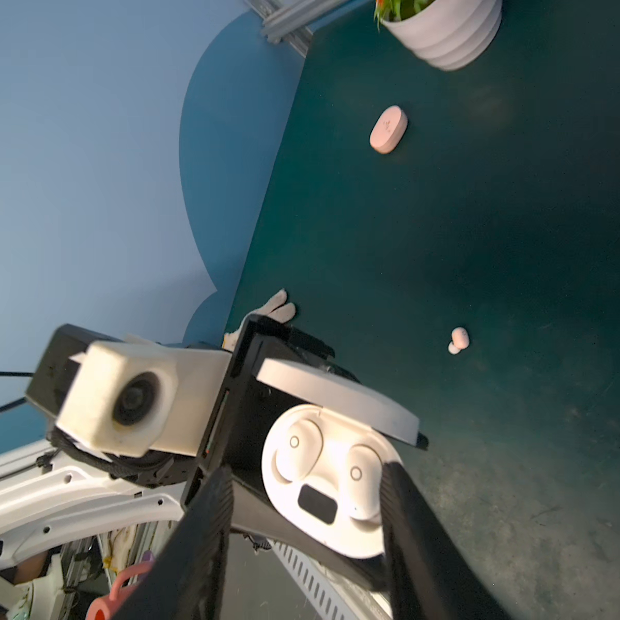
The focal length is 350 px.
Q: Left or right of the gripper: the open white charging case at (x=338, y=531)?
A: right
Q: Is moving up or moving down in the wrist cam view what aims the gripper at the open white charging case at (x=338, y=531)?
A: down
Q: How much further along its pointing direction must the tool tip go to reach the level of the open white charging case at (x=338, y=531)?
A: 6 millimeters
